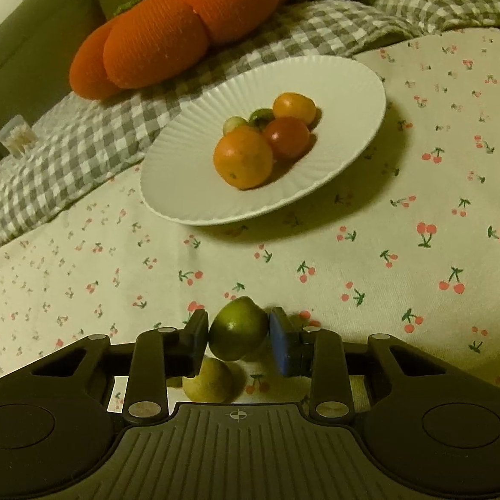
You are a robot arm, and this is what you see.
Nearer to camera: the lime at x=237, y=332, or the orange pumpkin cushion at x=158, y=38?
lime
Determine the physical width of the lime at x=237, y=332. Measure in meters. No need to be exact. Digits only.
0.03
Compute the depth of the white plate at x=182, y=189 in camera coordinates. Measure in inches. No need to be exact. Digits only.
10
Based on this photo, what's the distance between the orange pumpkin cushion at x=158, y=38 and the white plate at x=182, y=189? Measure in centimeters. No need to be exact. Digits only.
19
